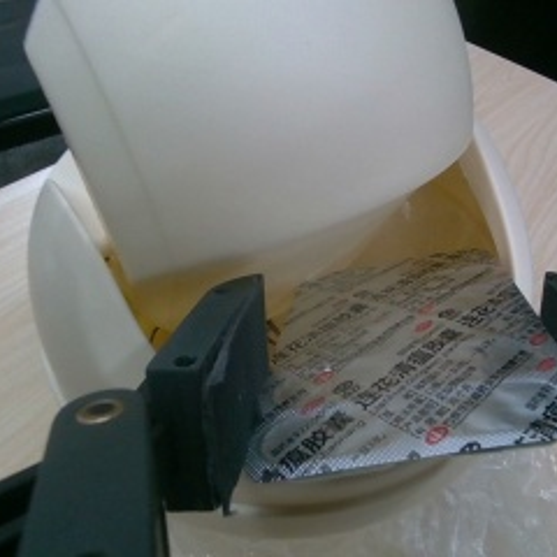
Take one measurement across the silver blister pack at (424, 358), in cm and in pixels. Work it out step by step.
Actual size ~ 5.3 cm
Edge pixels: (271, 381), (553, 339)
Size in the image = sqrt((553 - 271)**2 + (381 - 339)**2) = 285 px
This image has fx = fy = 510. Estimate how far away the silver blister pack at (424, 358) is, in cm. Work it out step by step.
Distance = focal length * actual size / size in the image = 510 * 5.3 / 285 = 9.5 cm
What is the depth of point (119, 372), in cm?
8.3
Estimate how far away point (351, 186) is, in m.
0.097
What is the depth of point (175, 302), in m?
0.083
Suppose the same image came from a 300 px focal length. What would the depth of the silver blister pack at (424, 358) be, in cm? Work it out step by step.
Distance = focal length * actual size / size in the image = 300 * 5.3 / 285 = 5.6 cm
